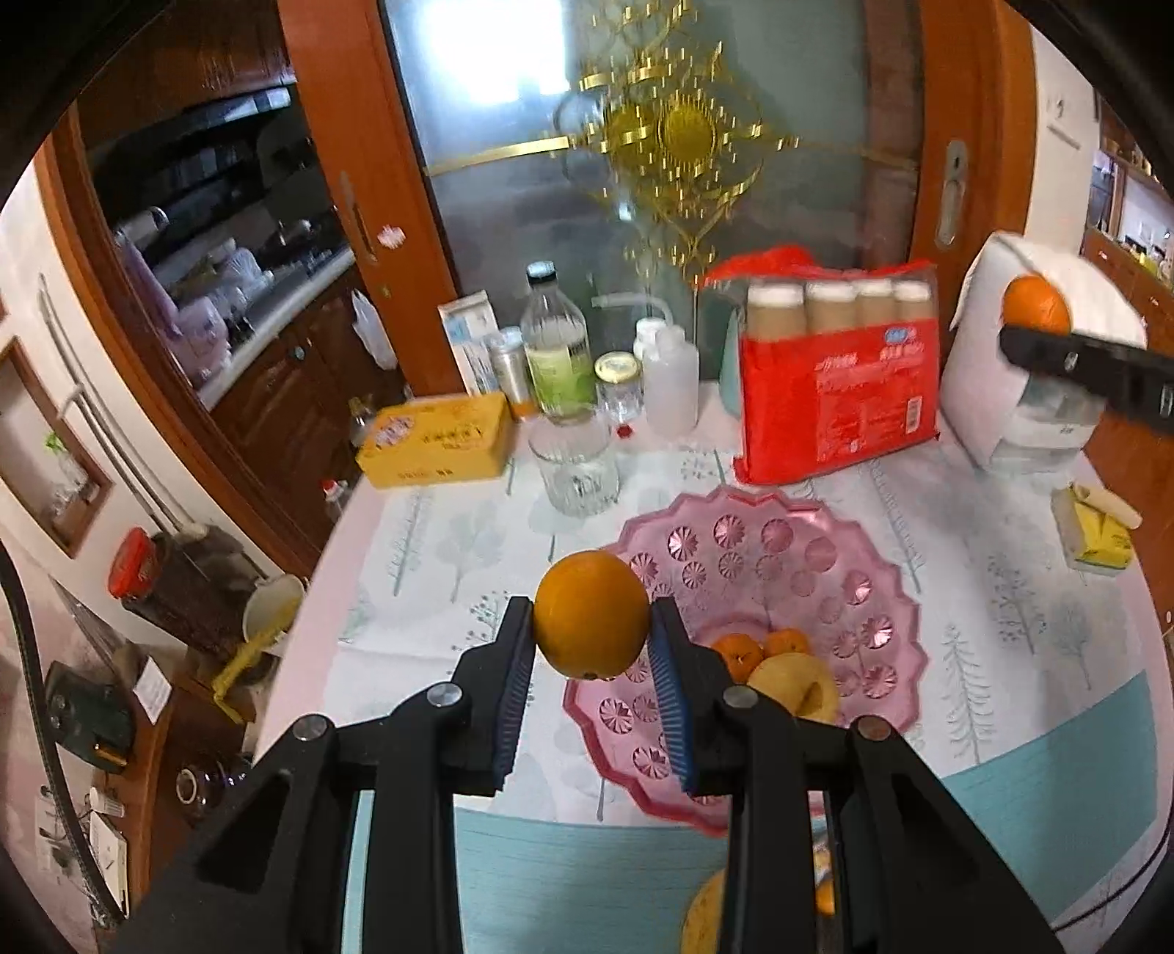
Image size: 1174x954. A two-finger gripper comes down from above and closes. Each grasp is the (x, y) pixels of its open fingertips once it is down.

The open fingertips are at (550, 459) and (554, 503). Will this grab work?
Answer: Yes

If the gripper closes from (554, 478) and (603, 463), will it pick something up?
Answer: No

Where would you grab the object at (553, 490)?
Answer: [[532, 482], [623, 467]]

